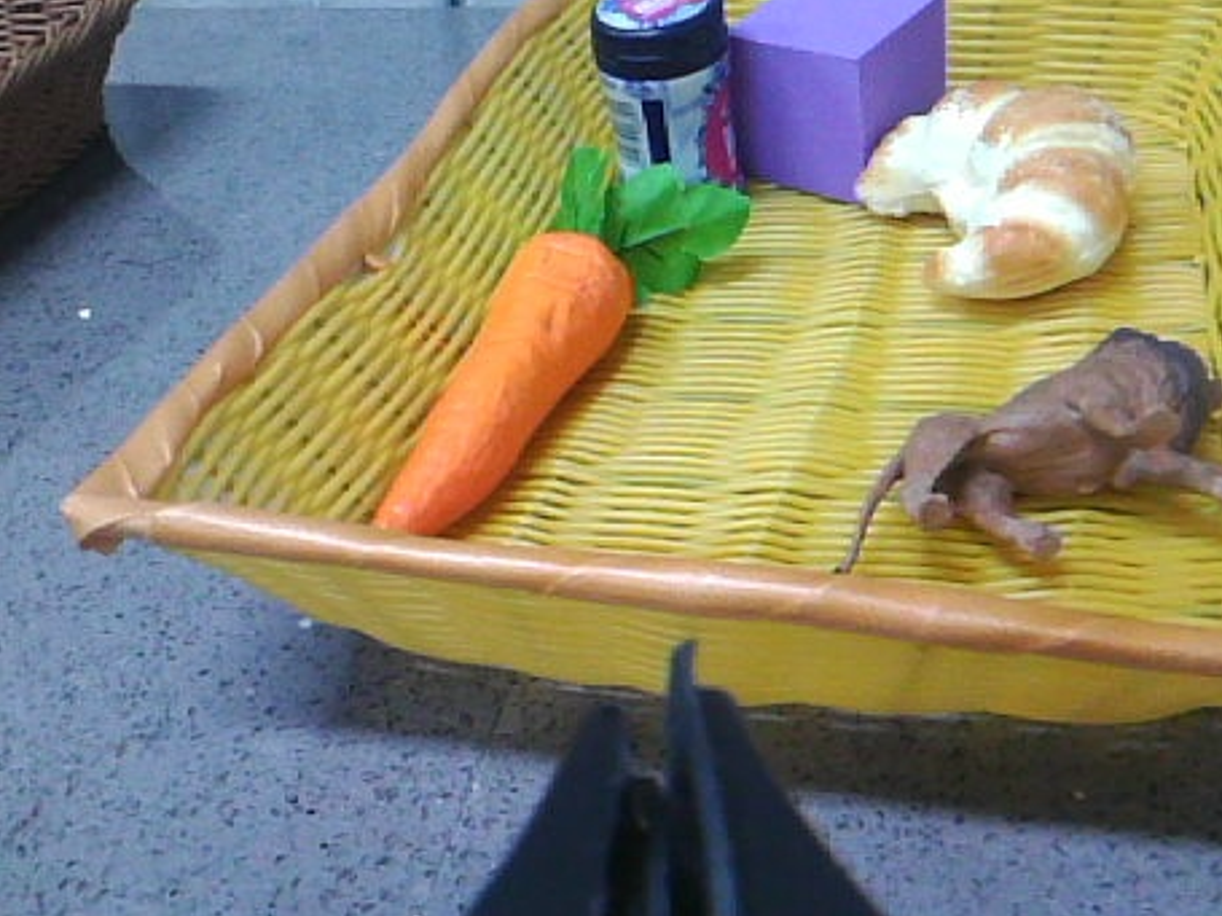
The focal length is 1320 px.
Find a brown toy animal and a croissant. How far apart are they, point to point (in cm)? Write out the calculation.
Brown toy animal: pixel (1072, 439), depth ≈ 33.4 cm
Croissant: pixel (1008, 189), depth ≈ 42.7 cm
Offset in the image plane ≈ 8.1 cm
Depth offset = 42.7 - 33.4 = 9.3 cm
Total distance = √(offset in the image plane² + depth offset²) = √(8.1² + 9.3²) = 12.3 cm
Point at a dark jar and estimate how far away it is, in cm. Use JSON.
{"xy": [664, 68], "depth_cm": 45.1}
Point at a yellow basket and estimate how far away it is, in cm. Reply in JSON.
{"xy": [670, 592], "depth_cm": 25.0}
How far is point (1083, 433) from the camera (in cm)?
33.3
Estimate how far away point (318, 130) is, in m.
0.628
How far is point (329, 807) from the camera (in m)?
0.305
